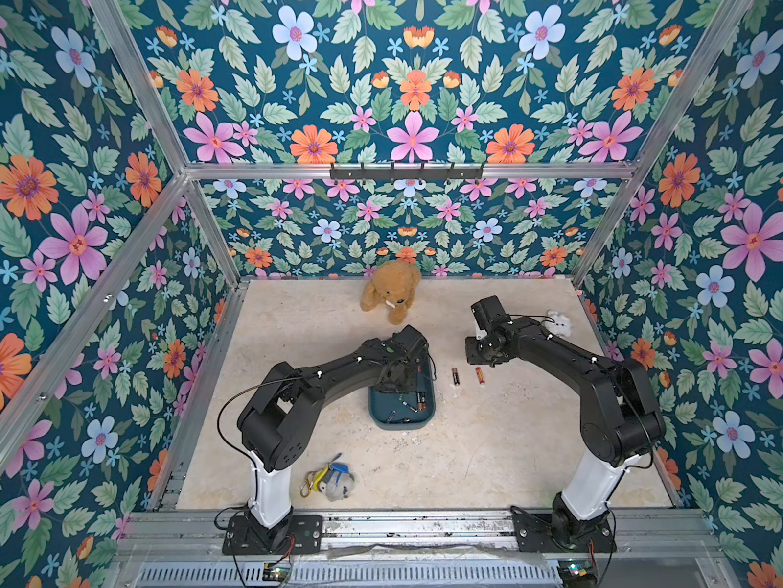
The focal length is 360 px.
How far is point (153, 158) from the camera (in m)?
0.863
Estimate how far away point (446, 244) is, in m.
1.169
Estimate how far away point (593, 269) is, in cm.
118.7
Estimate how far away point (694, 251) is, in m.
0.803
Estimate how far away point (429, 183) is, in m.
0.999
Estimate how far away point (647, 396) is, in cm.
50.5
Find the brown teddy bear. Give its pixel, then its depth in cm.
(392, 286), 97.8 cm
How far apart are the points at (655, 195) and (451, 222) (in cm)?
52.1
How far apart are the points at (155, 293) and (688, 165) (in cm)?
128.9
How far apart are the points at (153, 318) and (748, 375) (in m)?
1.283
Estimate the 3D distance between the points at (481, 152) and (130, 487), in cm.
114.7
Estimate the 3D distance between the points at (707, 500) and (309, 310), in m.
1.091
